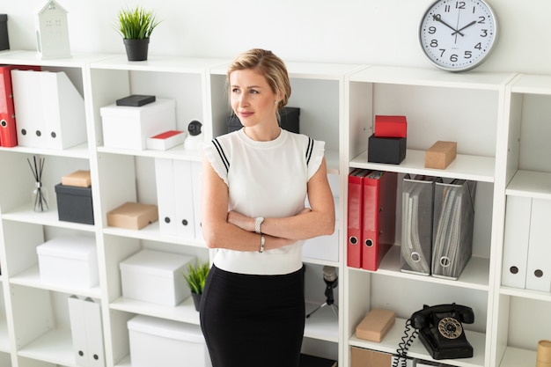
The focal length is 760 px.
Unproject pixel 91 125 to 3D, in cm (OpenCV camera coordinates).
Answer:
(-81, -26, 335)

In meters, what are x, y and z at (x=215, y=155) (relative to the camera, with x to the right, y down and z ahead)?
(-0.21, -0.10, 2.71)

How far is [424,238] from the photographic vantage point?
9.46 feet

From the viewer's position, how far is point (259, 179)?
272cm

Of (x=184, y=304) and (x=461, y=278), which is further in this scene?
(x=184, y=304)

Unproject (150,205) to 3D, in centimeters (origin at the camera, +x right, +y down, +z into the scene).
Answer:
(-60, 11, 364)

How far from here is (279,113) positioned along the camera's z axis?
10.00 ft

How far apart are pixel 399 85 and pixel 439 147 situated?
36 cm

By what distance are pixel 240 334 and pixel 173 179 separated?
0.85m

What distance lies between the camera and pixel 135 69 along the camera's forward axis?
3.34 m

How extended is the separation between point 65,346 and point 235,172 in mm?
1791

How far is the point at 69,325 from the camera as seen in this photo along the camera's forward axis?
163 inches

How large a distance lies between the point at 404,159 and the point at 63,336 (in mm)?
2171

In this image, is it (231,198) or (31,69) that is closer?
(231,198)

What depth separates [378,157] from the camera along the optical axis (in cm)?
287

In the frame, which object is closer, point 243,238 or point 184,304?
point 243,238

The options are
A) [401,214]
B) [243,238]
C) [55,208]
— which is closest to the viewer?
[243,238]

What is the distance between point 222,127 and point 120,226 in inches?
28.5

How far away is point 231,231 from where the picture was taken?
8.76ft

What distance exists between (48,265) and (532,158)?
90.9 inches

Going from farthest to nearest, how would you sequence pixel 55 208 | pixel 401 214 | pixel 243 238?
pixel 55 208, pixel 401 214, pixel 243 238

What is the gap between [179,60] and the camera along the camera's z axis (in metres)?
3.34

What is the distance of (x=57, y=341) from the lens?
4.01 meters
